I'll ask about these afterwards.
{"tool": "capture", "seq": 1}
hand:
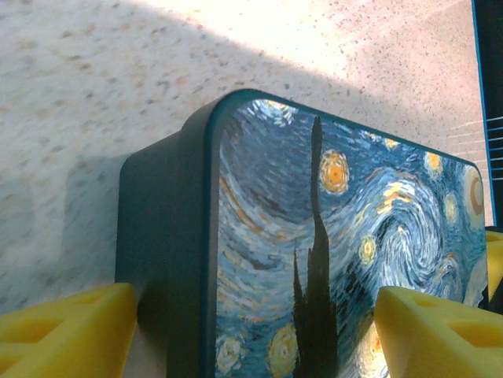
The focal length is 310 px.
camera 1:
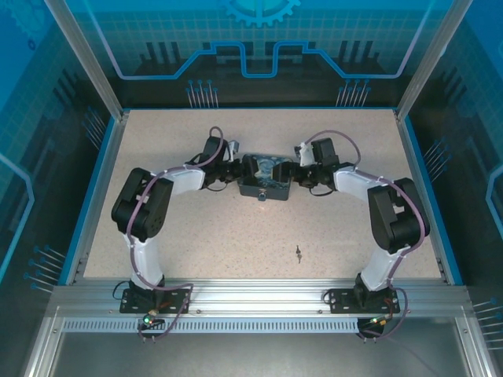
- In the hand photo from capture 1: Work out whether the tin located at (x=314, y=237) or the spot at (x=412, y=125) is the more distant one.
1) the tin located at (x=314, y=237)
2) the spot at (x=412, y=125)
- 2) the spot at (x=412, y=125)
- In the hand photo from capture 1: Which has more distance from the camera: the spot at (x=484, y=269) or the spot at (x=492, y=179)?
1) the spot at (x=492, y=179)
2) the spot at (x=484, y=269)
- 1) the spot at (x=492, y=179)
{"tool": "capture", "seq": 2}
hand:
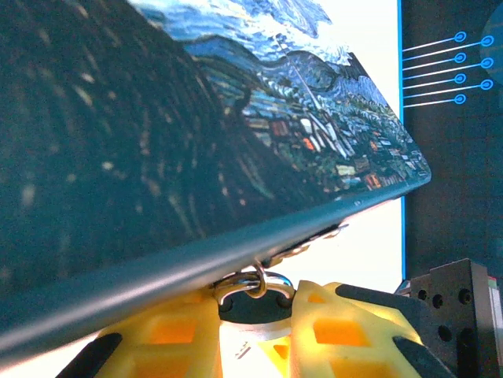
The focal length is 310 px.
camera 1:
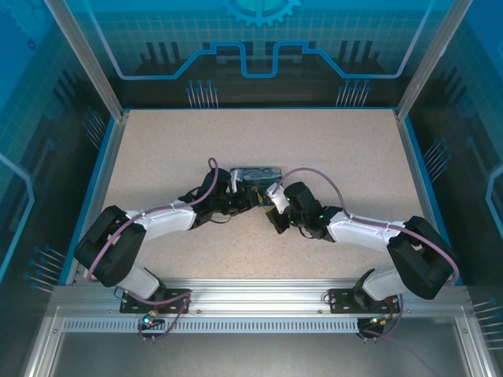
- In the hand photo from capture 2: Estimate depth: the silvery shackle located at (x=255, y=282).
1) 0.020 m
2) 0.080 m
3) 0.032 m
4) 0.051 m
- 2) 0.080 m
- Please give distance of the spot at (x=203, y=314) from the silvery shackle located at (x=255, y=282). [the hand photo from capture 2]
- 0.016 m
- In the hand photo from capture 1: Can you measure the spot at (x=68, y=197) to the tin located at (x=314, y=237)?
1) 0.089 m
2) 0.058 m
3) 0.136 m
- 1) 0.089 m
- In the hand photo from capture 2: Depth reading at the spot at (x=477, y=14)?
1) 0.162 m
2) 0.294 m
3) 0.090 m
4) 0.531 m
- 4) 0.531 m
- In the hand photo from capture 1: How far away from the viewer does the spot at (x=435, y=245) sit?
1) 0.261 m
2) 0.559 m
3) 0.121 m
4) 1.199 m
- 3) 0.121 m
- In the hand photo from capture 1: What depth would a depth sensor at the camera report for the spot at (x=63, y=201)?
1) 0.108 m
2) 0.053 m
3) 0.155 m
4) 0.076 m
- 1) 0.108 m
